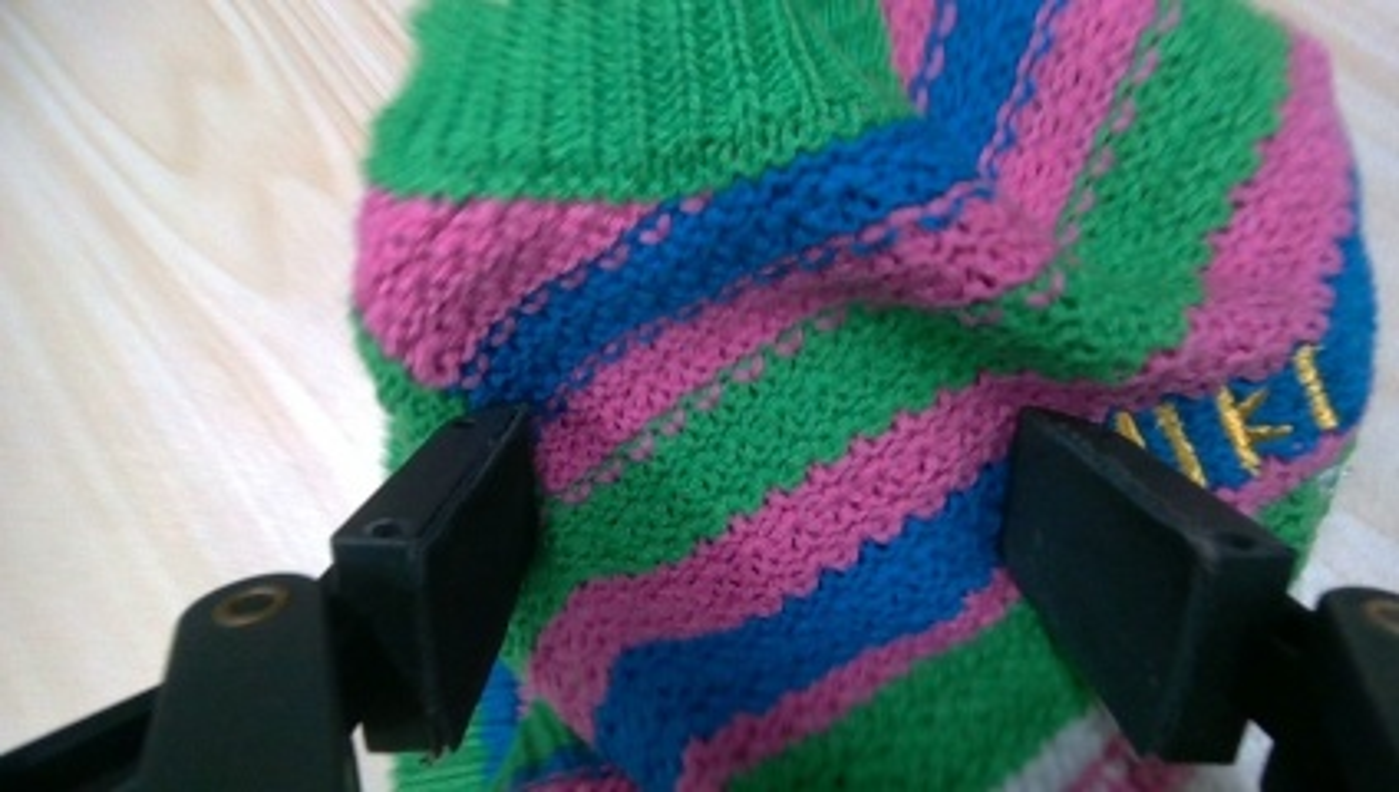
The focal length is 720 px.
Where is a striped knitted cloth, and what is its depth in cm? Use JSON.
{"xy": [780, 232], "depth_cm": 7.5}
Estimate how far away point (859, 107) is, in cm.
7.5
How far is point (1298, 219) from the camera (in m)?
0.080
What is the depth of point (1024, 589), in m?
0.086
